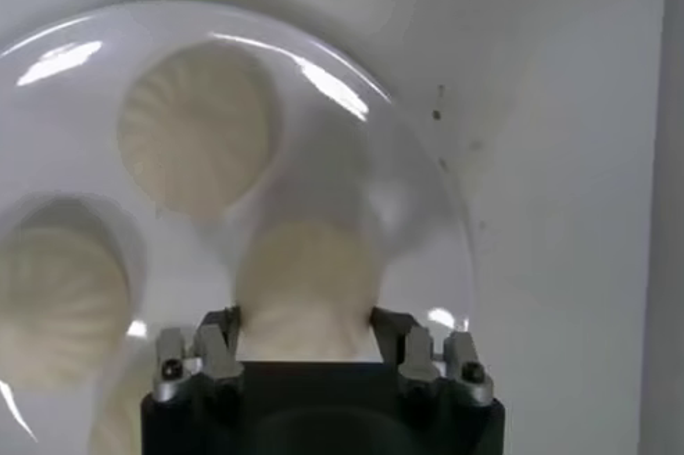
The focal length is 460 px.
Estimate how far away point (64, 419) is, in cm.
24.6
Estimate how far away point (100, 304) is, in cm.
23.8
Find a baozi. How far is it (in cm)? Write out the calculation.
Location: (307, 290)
Opposite edges: (236, 290), (378, 290)
Span in pixels = 378 - 236 = 142 px
True span ≈ 7.3 cm
Distance = focal length × true span / span in pixels = 460 × 7.3 / 142 = 23.6 cm
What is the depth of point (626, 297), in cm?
29.4
